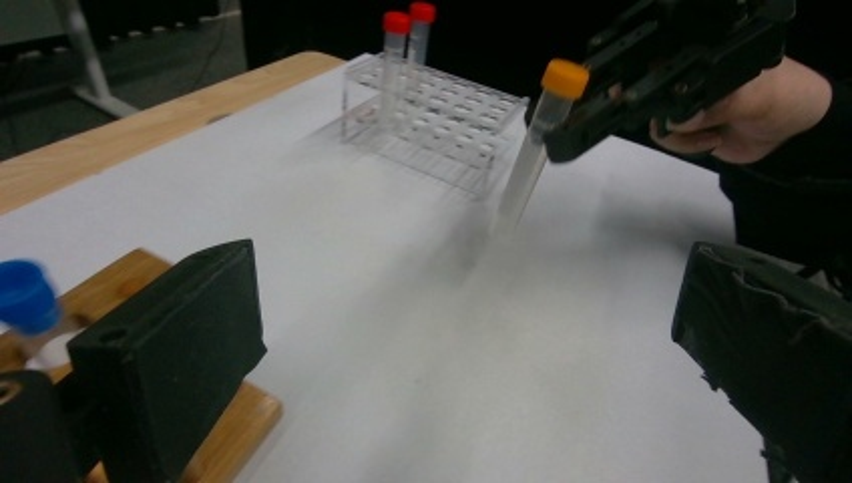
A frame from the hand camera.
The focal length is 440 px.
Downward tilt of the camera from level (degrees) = 41
